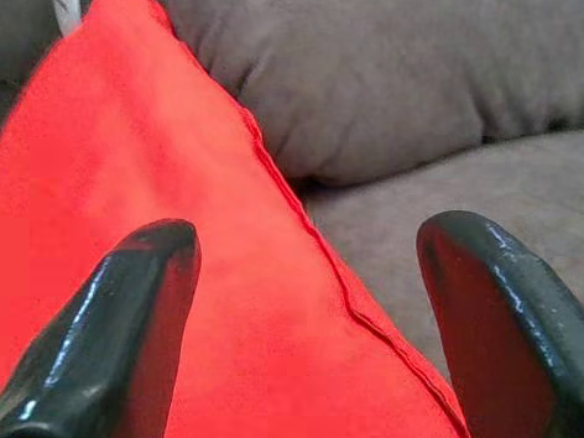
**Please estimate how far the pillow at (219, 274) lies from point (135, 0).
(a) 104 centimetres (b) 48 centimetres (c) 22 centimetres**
(c) 22 centimetres

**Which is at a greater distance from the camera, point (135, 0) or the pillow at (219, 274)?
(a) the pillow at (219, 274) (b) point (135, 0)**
(b) point (135, 0)

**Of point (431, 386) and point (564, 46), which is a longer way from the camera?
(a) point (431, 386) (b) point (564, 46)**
(b) point (564, 46)

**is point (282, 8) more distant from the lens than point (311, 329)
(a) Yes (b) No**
(a) Yes

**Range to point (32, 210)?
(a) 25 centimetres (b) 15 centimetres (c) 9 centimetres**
(a) 25 centimetres

